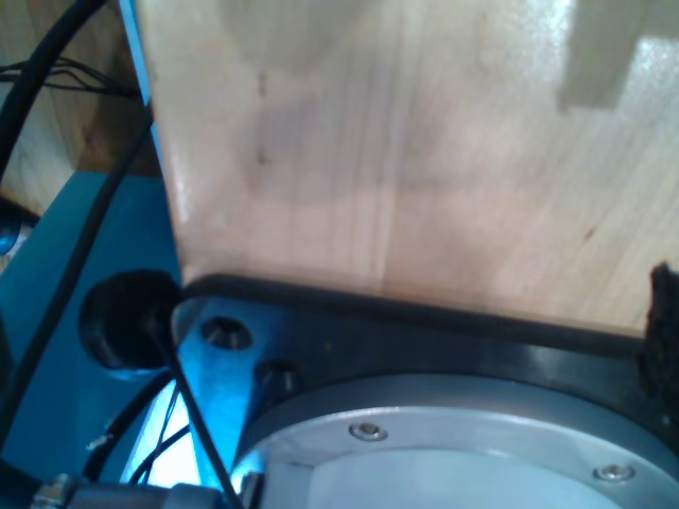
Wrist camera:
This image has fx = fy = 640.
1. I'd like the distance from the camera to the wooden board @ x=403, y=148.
107 mm
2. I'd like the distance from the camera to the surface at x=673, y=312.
122 mm
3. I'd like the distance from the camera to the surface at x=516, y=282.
125 mm
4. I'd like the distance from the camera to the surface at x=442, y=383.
133 mm
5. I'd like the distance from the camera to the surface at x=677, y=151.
100 mm
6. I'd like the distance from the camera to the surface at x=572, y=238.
116 mm
